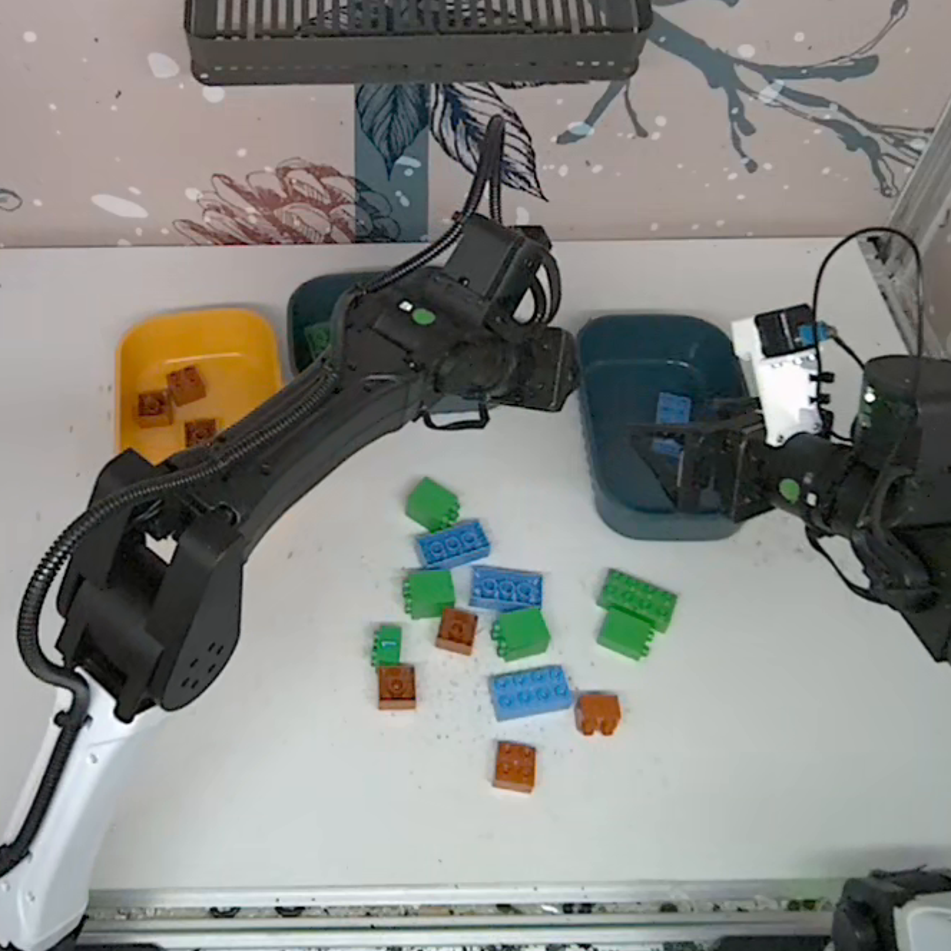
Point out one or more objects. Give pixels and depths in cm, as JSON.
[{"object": "green lego", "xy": [620, 630], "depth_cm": 93.2}, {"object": "brown lego", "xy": [516, 765], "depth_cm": 83.9}]
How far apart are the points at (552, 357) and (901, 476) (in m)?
0.278
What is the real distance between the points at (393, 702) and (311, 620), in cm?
10.9
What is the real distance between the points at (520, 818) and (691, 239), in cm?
73.3
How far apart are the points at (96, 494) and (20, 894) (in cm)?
25.9
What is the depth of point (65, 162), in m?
1.195
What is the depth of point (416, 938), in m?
0.787
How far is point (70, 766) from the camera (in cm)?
60.2
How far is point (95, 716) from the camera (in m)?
0.595
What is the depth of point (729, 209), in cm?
125.1
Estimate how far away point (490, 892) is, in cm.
81.4
